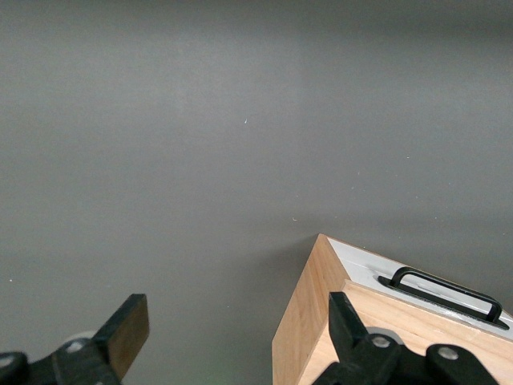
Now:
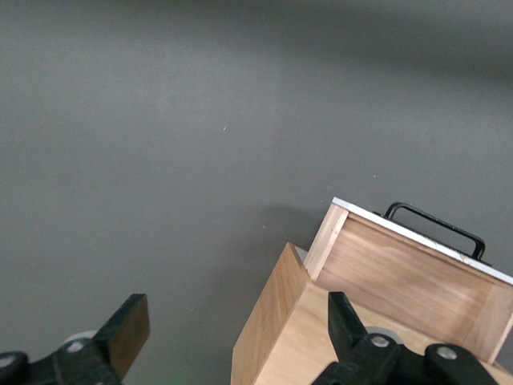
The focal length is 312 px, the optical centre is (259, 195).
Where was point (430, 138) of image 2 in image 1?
[469, 111]
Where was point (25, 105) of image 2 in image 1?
[46, 117]
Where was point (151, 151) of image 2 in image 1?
[173, 151]
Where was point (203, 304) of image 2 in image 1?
[239, 301]
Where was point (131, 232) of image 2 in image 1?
[161, 234]
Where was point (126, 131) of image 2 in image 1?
[146, 133]
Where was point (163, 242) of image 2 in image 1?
[193, 242]
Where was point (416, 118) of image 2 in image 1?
[452, 90]
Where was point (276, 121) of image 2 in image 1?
[298, 109]
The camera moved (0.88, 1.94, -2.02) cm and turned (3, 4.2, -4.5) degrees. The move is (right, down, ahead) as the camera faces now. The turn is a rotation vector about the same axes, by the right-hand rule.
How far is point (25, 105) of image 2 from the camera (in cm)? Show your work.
Same point in image 1: (46, 117)
Lens distortion: small
Without the rotation = (46, 117) rotated by (-3, -4.2, 4.5) degrees = (20, 112)
Disparity in y = 112 - 105 = 7 px, too small to triangulate
Depth ≈ 57.2 cm
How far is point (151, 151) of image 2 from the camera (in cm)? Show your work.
Same point in image 1: (173, 151)
Lens distortion: small
Without the rotation = (173, 151) rotated by (-3, -4.2, 4.5) degrees = (152, 159)
Disparity in y = 159 - 151 = 8 px, too small to triangulate
Depth ≈ 59.1 cm
